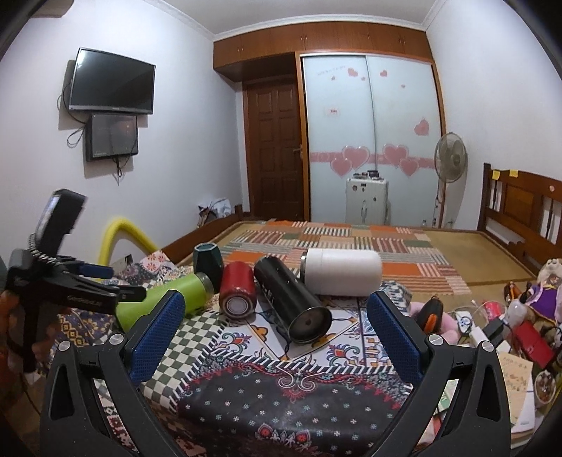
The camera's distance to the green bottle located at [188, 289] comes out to 325 millimeters.
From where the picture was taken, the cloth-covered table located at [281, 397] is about 181 millimeters away.
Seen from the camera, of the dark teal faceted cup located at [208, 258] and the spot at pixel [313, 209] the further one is the spot at pixel [313, 209].
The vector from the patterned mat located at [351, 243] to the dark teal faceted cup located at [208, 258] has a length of 864 millimeters.
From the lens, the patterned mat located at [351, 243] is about 1077 millimeters away.
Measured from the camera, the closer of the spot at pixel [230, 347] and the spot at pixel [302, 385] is the spot at pixel [302, 385].
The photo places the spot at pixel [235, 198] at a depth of 2811 millimeters.
